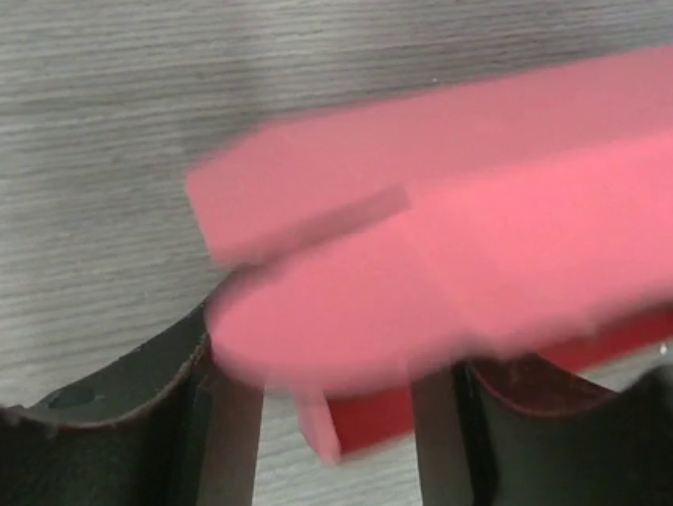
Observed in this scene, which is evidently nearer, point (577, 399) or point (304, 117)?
point (577, 399)

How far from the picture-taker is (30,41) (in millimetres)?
152

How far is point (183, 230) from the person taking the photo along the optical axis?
16.8 centimetres

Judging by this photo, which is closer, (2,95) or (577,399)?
(577,399)

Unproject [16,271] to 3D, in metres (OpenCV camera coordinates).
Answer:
(-0.082, 0.005, 0.160)

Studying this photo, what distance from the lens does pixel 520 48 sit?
181mm

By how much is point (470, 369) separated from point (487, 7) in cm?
12.9

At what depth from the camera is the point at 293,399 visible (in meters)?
0.183

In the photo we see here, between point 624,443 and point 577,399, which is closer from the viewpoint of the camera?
point 624,443

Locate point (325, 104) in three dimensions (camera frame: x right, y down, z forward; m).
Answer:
(-0.003, -0.042, 0.171)

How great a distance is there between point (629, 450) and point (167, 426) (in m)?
0.047

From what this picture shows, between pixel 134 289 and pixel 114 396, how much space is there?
0.093 metres

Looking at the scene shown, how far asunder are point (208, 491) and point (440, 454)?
3.8cm

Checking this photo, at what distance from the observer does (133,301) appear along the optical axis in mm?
168

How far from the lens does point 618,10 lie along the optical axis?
0.187 m

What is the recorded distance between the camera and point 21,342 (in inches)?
6.44

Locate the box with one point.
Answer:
[554, 208]

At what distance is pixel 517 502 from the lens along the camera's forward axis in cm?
6.2
